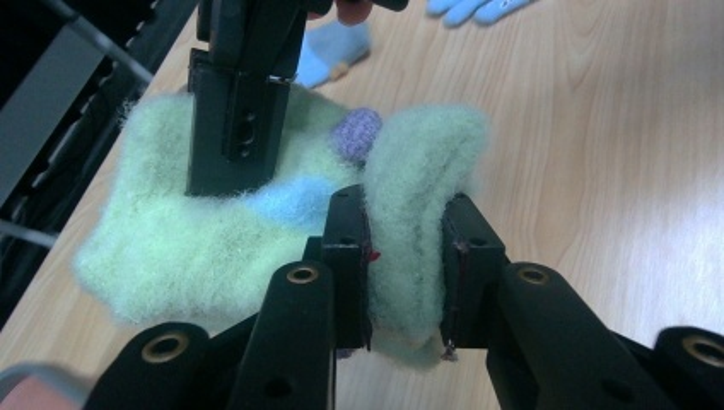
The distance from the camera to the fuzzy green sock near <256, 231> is 0.100 m.
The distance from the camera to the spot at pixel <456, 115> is 0.091 m.
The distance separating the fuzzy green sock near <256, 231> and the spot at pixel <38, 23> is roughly 1.903 m.
